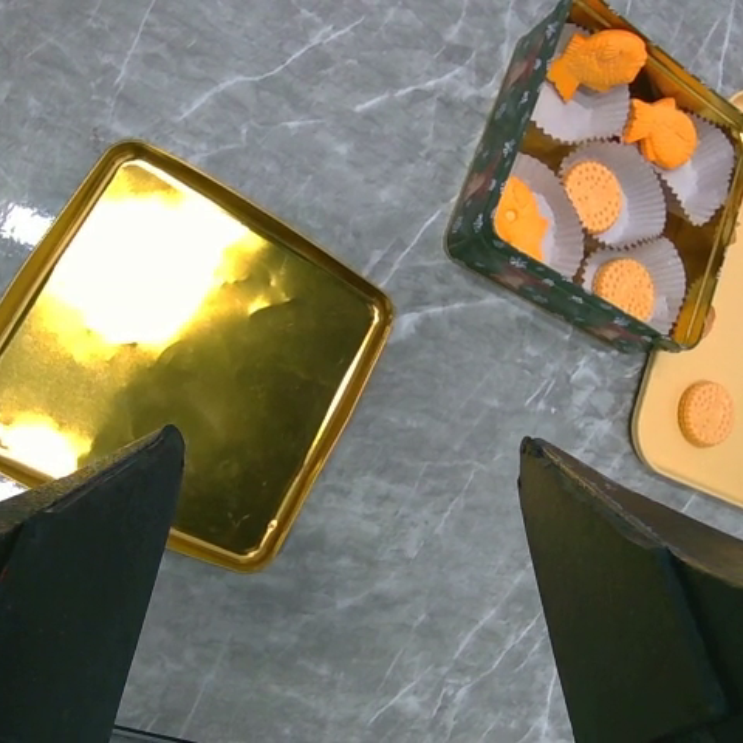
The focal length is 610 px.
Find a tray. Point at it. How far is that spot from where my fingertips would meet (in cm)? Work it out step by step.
Where the fingertips would meet: at (348, 447), depth ≈ 14.9 cm
Tray: at (166, 302), depth ≈ 32.0 cm
Forward = object depth - fingertip depth = 32.0 - 14.9 = 17.1 cm
Right of the fingertips ≈ -10.3 cm
Down from the fingertips ≈ -5.6 cm
Straight-line distance = sqrt(forward^2 + right^2 + down^2) = sqrt(17.1^2 + (-10.3)^2 + (-5.6)^2) = 20.7 cm
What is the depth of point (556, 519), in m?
0.12
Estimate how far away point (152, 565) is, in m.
0.13
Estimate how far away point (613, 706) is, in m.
0.09
